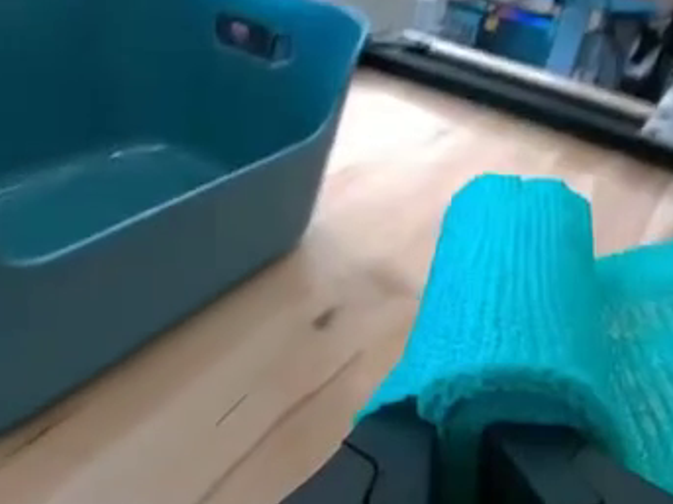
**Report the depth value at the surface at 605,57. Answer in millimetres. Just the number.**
2043

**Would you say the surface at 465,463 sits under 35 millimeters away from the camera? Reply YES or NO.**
NO.

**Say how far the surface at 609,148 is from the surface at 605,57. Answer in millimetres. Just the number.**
1705

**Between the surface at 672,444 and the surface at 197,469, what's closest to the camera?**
surface at 672,444

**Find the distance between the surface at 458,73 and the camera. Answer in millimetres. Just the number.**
632

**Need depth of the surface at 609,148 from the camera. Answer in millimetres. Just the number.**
556

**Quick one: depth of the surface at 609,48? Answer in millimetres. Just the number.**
2021

